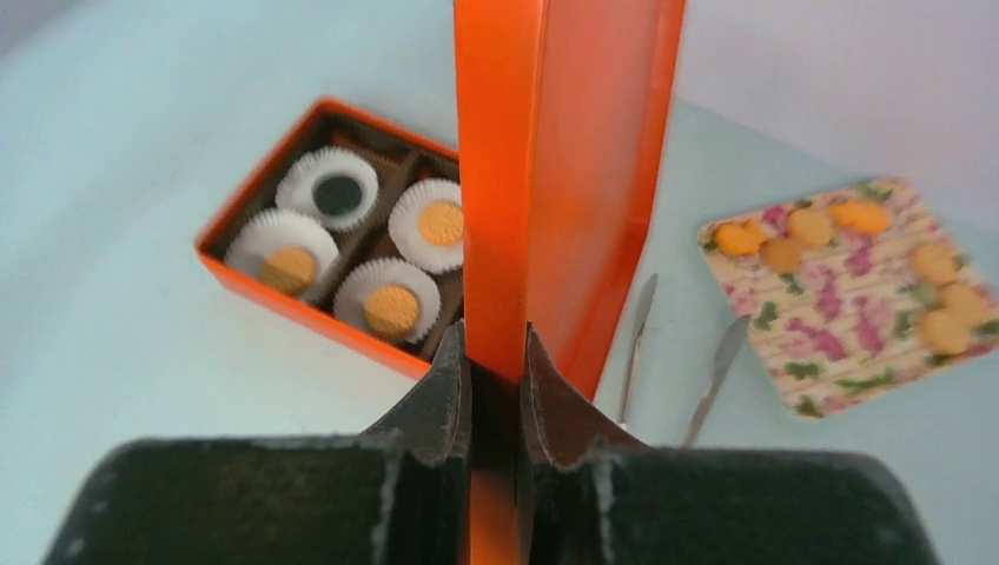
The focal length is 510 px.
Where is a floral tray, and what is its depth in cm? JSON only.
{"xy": [834, 328], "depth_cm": 50.9}
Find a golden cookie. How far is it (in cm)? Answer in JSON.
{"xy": [289, 267], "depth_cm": 45.9}
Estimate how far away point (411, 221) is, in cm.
49.4
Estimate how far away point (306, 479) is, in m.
0.032
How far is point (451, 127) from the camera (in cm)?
56.7
